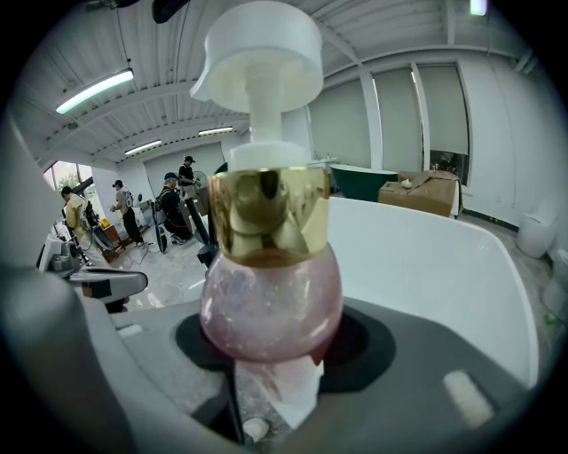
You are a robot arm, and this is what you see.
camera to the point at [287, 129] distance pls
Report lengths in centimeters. About 354.9 cm.
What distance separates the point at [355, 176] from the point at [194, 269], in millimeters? It comes to 2764 mm.
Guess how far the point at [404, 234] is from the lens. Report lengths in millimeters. It's about 458 mm away.
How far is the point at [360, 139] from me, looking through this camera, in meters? Close to 2.337 m.
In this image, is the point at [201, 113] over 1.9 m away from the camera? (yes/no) yes
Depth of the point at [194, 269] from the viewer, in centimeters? Depth: 137.4 cm.
